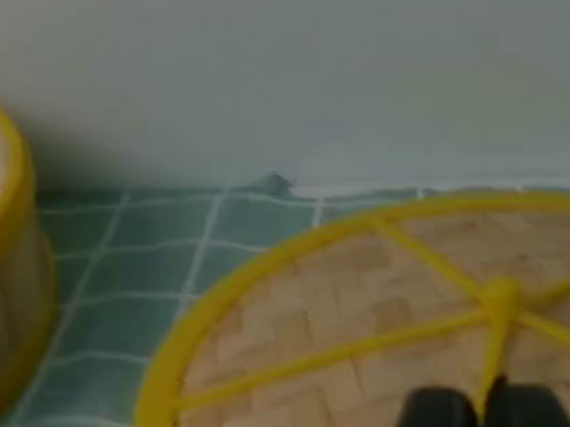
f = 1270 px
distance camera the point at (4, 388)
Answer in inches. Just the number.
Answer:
18.6
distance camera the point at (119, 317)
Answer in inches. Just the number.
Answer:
20.6
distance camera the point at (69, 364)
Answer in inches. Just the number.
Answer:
19.6
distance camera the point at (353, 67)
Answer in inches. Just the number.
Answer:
22.9
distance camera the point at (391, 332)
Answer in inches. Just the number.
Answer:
18.0
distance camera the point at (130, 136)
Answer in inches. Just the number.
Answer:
24.0
